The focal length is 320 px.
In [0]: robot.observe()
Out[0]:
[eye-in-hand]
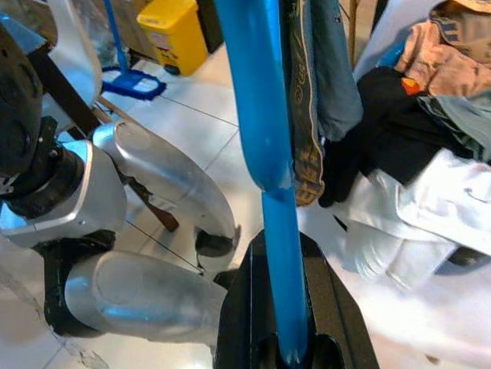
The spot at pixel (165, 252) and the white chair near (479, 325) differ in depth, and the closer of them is the white chair near (479, 325).
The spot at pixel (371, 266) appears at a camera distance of 37.9 cm.
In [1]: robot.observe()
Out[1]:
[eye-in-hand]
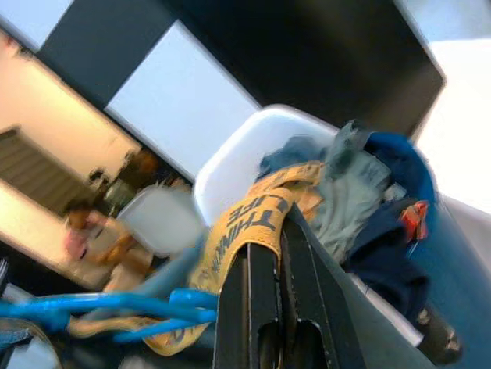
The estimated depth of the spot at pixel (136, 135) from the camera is 101.5 cm.
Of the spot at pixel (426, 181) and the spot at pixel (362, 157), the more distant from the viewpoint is the spot at pixel (362, 157).
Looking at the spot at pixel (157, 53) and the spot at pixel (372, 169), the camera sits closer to the spot at pixel (372, 169).
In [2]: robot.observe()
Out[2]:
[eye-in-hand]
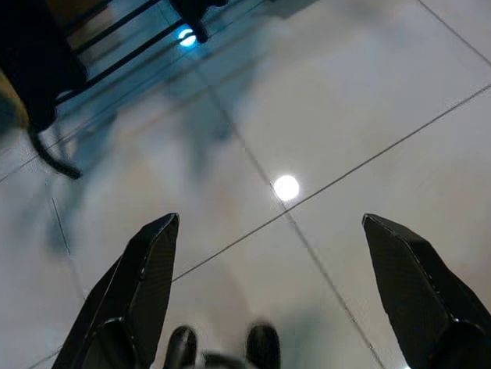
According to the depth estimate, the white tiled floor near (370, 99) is 81.5 cm from the camera.
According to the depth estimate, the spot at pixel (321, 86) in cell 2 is 84.0 cm from the camera.
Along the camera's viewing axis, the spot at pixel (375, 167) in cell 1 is 39.8 cm out.
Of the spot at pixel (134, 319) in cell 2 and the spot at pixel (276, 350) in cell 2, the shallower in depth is the spot at pixel (134, 319) in cell 2.
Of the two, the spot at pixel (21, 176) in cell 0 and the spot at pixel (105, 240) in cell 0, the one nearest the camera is the spot at pixel (21, 176) in cell 0.
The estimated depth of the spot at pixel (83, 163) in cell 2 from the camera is 92.6 cm.
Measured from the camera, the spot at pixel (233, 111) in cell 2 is 86.8 cm away.
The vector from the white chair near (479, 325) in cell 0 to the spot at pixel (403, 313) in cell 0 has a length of 10.6 cm.
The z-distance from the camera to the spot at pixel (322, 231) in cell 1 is 38.0 cm.
